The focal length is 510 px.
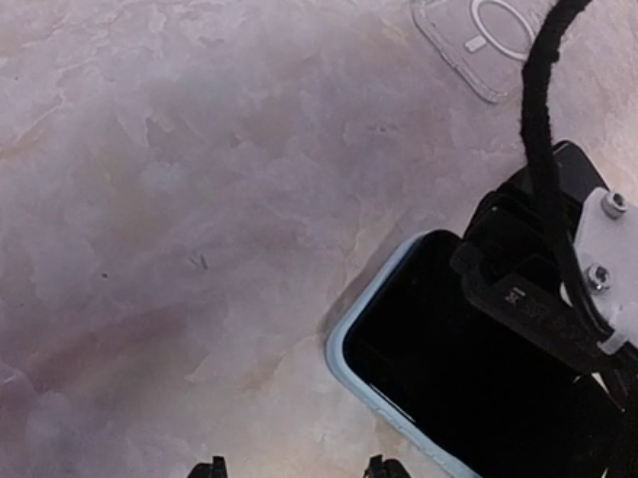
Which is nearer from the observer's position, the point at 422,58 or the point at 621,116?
the point at 422,58

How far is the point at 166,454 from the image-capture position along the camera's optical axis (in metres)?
0.16

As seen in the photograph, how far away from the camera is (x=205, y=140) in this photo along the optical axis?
20.4 cm

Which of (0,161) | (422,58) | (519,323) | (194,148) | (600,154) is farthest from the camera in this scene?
(600,154)

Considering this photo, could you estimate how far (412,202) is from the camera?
232 mm

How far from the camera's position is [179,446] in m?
0.16

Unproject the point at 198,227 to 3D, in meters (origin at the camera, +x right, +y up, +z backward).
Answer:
(-0.046, 0.004, -0.191)

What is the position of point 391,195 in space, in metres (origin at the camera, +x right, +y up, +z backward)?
(0.033, 0.019, -0.229)

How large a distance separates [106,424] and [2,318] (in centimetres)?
5.2

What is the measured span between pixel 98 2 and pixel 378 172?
0.15m

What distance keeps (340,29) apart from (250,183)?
10.7cm

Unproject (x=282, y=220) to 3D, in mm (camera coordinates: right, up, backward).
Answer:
(-15, 8, -205)

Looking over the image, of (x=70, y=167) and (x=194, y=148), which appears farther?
(x=194, y=148)

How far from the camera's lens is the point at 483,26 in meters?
0.30

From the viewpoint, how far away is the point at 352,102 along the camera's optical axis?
238mm

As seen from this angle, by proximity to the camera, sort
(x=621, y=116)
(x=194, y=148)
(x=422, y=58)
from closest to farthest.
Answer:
(x=194, y=148)
(x=422, y=58)
(x=621, y=116)

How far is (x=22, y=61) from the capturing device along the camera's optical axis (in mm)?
184

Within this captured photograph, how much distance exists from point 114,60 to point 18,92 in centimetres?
4.4

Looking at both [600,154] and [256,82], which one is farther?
[600,154]

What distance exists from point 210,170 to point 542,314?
0.14 meters

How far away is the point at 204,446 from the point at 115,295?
0.203ft

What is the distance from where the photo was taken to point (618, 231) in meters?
0.11

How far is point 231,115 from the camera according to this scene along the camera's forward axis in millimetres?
212
